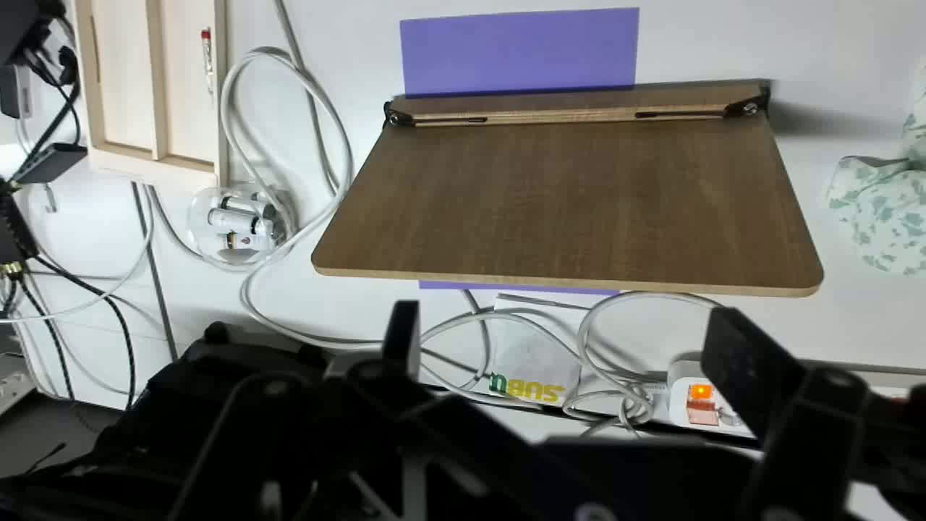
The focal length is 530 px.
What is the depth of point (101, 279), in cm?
87.3
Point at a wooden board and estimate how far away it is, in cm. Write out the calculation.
Pixel: (589, 205)
Opposite edges: (351, 188), (797, 205)
Span in the image = √((797 − 351)² + (205 − 188)²) = 446 px
Physical span ≈ 39.4 cm
Depth = focal length × physical span / span in the image = 530 × 39.4 / 446 = 46.8 cm
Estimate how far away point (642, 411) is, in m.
0.710
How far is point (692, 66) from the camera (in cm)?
54.9
